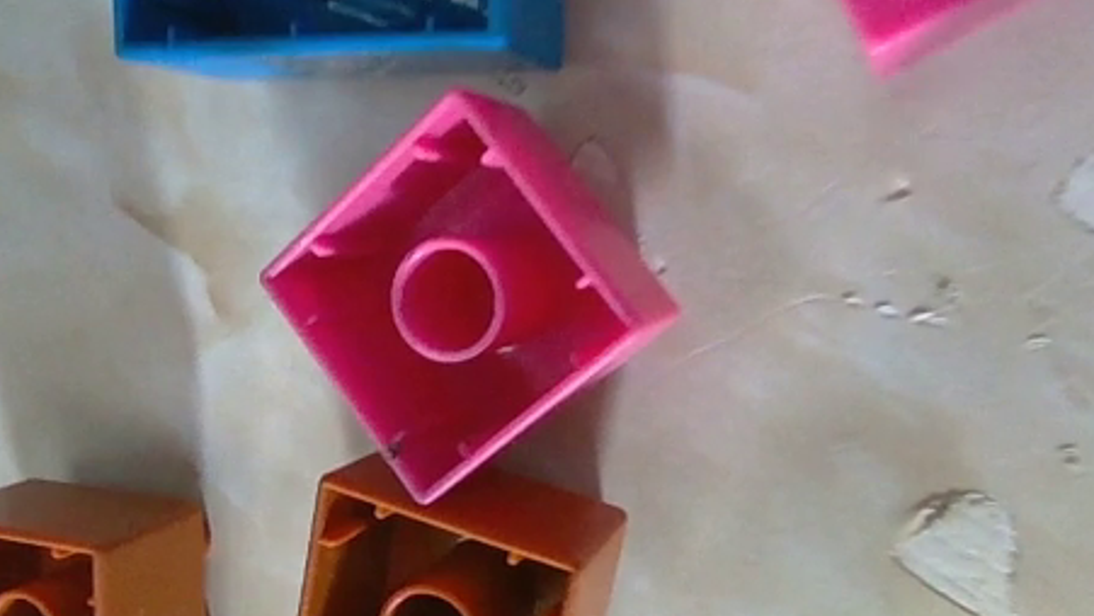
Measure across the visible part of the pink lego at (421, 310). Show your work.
True size ≈ 3.4 cm
Edge pixels: (332, 376), (585, 192)
Size in pixels = √((585 − 332)² + (376 − 192)²) = 313 px
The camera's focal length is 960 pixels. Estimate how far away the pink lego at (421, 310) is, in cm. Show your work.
Distance from the camera = focal length × true size ÷ size in pixels = 960 × 3.4 ÷ 313 = 10.4 cm
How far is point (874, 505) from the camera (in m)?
0.112
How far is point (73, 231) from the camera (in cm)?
14.2
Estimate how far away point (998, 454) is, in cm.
10.7
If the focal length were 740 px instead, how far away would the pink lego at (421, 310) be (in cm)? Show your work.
Distance from the camera = focal length × true size ÷ size in pixels = 740 × 3.4 ÷ 313 = 8.0 cm
